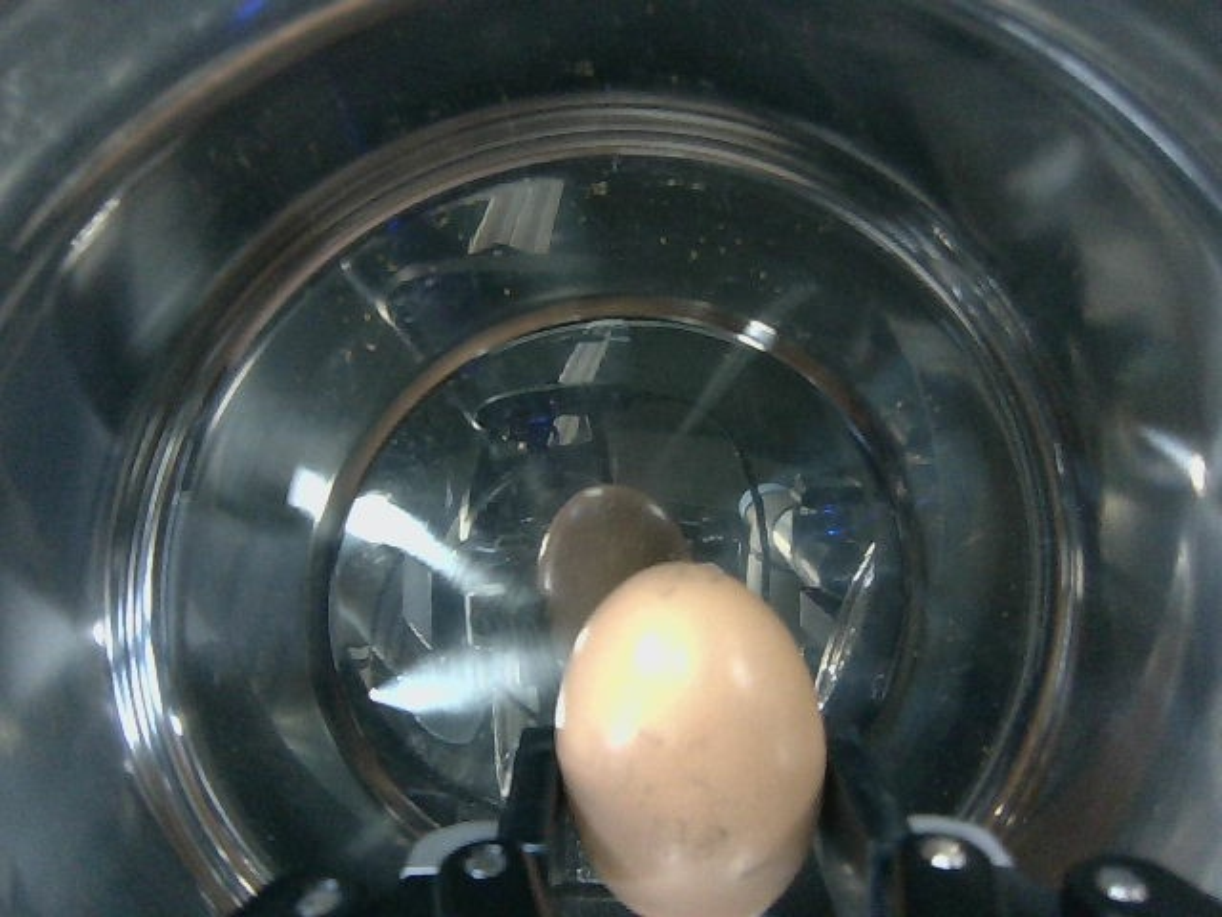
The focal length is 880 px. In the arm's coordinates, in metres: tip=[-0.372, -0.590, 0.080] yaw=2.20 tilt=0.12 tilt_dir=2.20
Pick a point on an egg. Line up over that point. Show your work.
Egg: at (690, 726)
Where the gripper would land: (684, 778)
Error right in the image ≈ -0.005 m
Error up in the image ≈ 0.025 m
Image right, in the arm's axes = (cos(yaw), sin(yaw)) = (cos(2.20), sin(2.20)) = (-0.589, 0.808)
Image up, in the arm's axes = (-sin(yaw), cos(yaw)) = (-0.808, -0.589)
Move = error right * image right + error up * image up = -0.005 * (-0.589, 0.808) + 0.025 * (-0.808, -0.589) = (-0.017, -0.019) m
Target = tip + move = (-0.372, -0.590) + (-0.017, -0.019) = (-0.389, -0.609) m
Distance to move = sqrt((-0.017)^2 + (-0.019)^2) = 0.025 m
Lined up before moving (within 0.02 m)? 0.025 >= 0.02, so no
